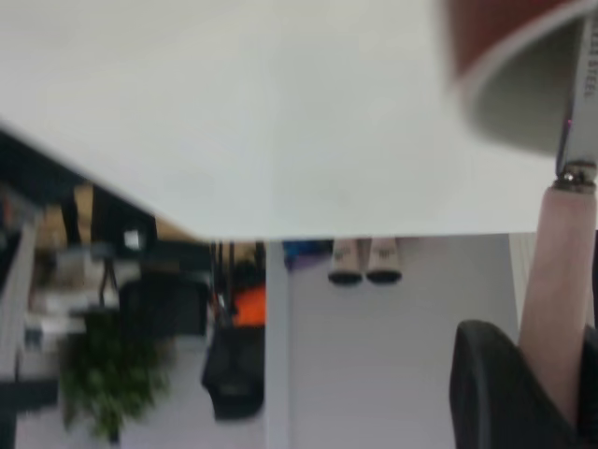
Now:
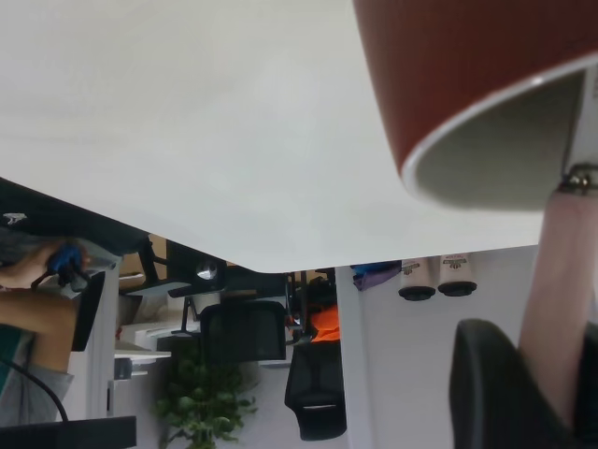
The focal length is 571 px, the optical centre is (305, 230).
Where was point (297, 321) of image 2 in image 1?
[221, 300]
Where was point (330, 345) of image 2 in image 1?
[251, 327]
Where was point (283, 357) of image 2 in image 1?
[203, 337]
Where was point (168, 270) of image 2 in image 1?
[92, 234]
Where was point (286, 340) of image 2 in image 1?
[207, 319]
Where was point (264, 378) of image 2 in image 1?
[179, 360]
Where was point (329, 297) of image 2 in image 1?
[255, 278]
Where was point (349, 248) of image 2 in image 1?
[294, 216]
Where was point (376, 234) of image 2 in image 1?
[323, 202]
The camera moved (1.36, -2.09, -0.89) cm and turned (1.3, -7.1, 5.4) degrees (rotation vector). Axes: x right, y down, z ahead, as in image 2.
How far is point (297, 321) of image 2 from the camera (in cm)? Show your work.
Match in image 1: (221, 300)
Lens distortion: small
Without the rotation = (221, 300) rotated by (-1.3, 7.1, -5.4) degrees = (300, 317)
Shift in y = 317 - 321 = -4 px, too small to triangulate
Estimated depth: about 288.2 cm
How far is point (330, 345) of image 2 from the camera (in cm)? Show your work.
Match in image 1: (251, 327)
Lens distortion: small
Without the rotation = (251, 327) rotated by (-1.3, 7.1, -5.4) degrees = (332, 341)
Shift in y = 341 - 345 = -4 px, too small to triangulate
Estimated depth: about 295.1 cm
